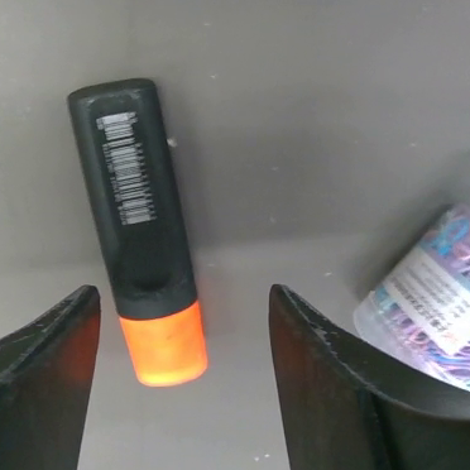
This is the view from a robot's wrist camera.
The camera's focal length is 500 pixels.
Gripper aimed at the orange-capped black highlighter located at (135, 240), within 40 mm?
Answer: yep
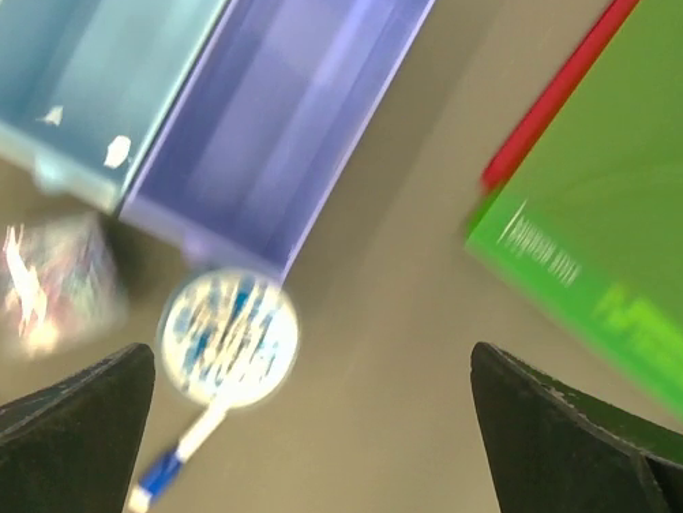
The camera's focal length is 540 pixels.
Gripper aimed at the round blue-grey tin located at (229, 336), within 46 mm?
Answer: nope
